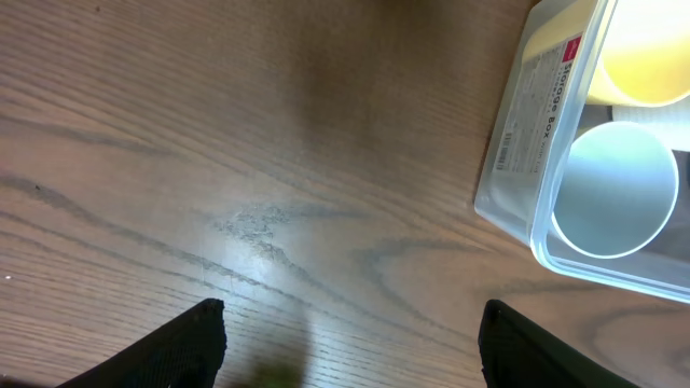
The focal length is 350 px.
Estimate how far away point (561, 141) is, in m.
0.173
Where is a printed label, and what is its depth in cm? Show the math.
Pixel: (535, 109)
Opposite edges: (517, 171), (553, 47)
Size in pixels = √((553 - 517)² + (171 - 47)²) = 129 px
True size ≈ 7.4 cm
Depth = focal length · true size / size in pixels = 350 · 7.4 / 129 = 20.1 cm
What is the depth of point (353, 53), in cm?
24.9
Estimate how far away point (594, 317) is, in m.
0.303
